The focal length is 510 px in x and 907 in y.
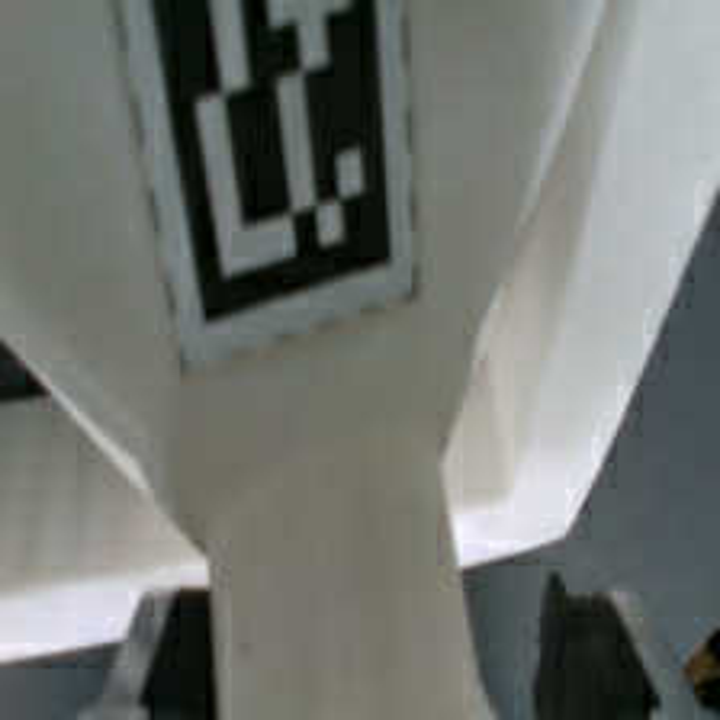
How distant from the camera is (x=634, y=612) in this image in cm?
8.1

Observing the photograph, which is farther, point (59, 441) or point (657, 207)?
point (59, 441)

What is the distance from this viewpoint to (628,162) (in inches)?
2.84

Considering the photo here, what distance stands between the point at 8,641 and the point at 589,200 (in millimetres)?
136

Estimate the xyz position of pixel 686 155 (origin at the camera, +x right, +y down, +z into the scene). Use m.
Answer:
(0.045, -0.016, 0.072)

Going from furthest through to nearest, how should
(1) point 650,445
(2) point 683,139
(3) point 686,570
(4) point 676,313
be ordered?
(3) point 686,570, (1) point 650,445, (4) point 676,313, (2) point 683,139

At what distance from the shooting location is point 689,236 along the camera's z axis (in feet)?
0.263

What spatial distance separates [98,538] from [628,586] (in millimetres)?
230

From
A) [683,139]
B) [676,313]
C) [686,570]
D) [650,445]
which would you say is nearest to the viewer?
[683,139]

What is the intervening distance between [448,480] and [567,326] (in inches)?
1.55

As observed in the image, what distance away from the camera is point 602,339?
9.1cm

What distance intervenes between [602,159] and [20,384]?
0.426 feet

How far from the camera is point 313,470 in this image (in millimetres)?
70

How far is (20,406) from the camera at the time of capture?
0.126 meters

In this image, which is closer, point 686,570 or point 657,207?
point 657,207

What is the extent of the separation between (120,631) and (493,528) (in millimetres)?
92

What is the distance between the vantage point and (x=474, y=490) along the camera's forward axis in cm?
11.9

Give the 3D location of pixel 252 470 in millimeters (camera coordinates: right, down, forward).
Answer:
(-15, 9, 69)

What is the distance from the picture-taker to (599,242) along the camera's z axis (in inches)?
3.14

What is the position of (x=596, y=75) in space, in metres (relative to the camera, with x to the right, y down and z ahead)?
(0.032, -0.021, 0.070)

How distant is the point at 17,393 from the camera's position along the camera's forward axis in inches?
4.95

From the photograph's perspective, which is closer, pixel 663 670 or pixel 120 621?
pixel 663 670

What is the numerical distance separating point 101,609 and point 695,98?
0.418 feet
